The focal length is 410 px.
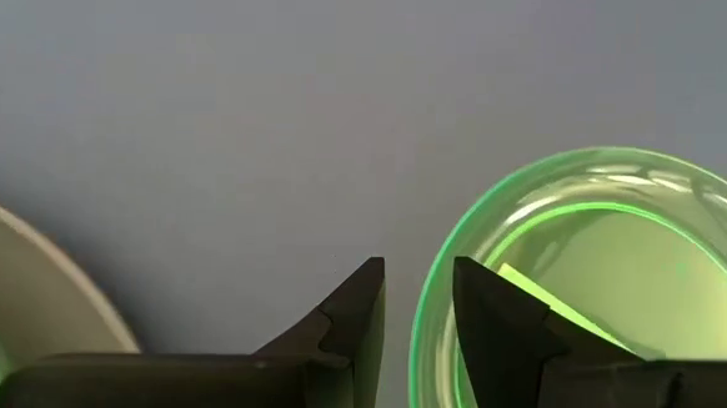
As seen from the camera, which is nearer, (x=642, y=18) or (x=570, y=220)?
(x=570, y=220)

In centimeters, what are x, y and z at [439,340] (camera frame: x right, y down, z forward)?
(2.6, 4.7, 13.9)

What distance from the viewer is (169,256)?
14.4cm

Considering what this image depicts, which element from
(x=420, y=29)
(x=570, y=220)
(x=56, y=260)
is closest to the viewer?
(x=56, y=260)

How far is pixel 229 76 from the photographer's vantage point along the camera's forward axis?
0.16 meters

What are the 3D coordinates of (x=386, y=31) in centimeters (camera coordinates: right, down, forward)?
(1.0, -7.3, 17.0)

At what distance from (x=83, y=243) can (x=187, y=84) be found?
69mm

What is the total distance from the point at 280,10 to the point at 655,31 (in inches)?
6.62

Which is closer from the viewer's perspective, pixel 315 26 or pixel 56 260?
pixel 56 260

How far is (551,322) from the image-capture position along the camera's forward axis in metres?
0.07

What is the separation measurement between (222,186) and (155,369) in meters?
0.12

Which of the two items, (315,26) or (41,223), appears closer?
(41,223)

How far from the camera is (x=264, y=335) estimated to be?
0.14 meters

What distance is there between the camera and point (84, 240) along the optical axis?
0.14m

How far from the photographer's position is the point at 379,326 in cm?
8.3

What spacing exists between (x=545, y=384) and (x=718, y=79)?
0.19m

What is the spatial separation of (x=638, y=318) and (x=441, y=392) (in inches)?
3.05

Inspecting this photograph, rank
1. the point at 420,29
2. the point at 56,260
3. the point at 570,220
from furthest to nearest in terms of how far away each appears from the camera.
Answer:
1. the point at 420,29
2. the point at 570,220
3. the point at 56,260

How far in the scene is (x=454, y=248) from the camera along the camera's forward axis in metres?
0.15

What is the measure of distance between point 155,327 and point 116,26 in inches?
4.68

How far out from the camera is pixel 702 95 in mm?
170

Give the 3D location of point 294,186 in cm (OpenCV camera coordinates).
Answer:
(-2.6, -0.7, 15.2)

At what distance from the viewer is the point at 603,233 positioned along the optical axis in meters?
0.15
